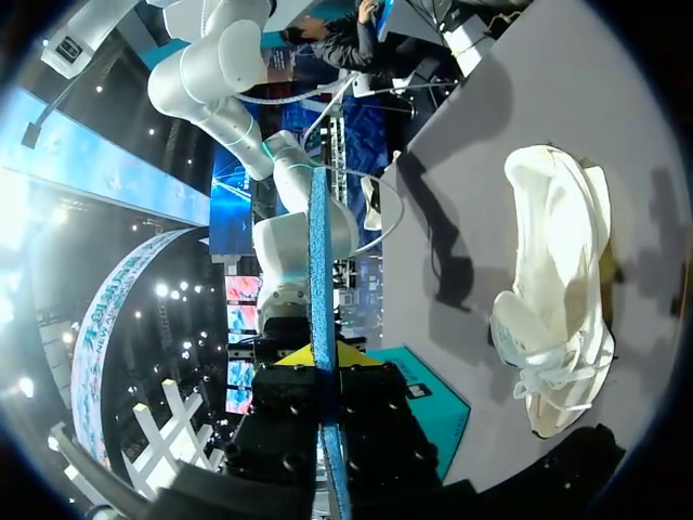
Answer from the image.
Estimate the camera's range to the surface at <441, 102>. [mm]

about 1437 millimetres

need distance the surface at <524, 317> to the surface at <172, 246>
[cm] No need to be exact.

about 591 centimetres

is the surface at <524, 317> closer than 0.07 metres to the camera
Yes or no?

no

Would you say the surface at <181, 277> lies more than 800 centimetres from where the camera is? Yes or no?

no

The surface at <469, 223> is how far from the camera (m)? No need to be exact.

about 0.36 metres

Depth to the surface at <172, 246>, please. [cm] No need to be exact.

about 440 centimetres

